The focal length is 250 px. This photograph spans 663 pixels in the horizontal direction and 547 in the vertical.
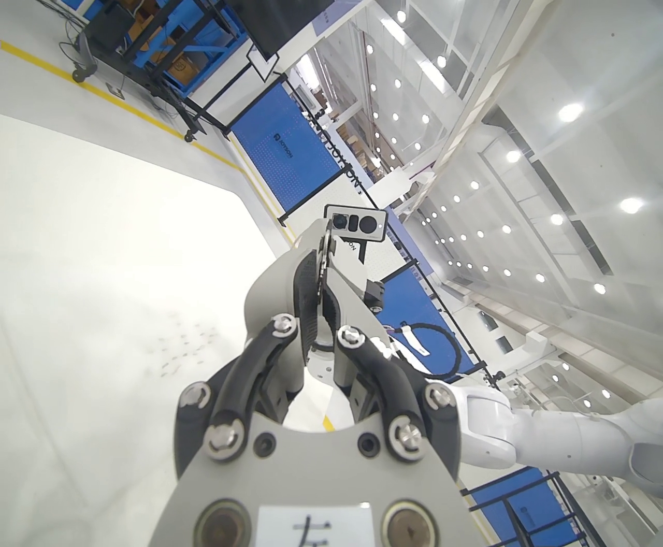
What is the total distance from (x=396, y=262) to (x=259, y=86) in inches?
110.23

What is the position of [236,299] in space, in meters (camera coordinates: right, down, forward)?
(-0.156, 0.046, 0.451)

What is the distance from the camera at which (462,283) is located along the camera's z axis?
6527mm

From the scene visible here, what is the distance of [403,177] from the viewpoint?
16.877 feet

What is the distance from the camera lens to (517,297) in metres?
5.79

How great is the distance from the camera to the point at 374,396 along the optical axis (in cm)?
7.7

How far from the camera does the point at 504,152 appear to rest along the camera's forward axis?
3920mm

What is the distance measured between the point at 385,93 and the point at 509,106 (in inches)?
120.66

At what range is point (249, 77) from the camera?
2.86 metres

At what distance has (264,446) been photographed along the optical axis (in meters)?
0.06

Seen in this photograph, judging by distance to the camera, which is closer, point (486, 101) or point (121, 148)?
point (121, 148)

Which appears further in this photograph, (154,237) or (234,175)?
(234,175)

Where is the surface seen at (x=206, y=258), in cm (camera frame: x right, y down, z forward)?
(-20.5, -2.8, 43.6)

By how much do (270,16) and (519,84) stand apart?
323.1 centimetres

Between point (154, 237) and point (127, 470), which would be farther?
point (154, 237)

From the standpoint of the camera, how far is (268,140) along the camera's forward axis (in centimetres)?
322.4

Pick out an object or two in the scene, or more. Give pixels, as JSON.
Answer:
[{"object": "key", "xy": [324, 255]}]

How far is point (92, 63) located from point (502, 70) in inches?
164.33
